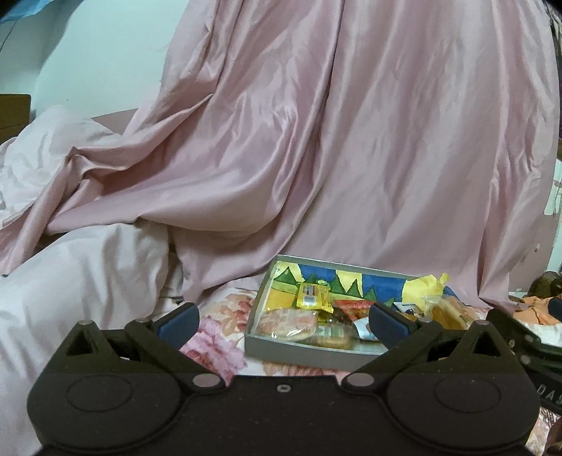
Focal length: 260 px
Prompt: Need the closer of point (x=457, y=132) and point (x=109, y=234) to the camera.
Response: Point (x=109, y=234).

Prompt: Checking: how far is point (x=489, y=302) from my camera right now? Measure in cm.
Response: 56 cm.

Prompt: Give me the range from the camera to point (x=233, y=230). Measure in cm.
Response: 41 cm.

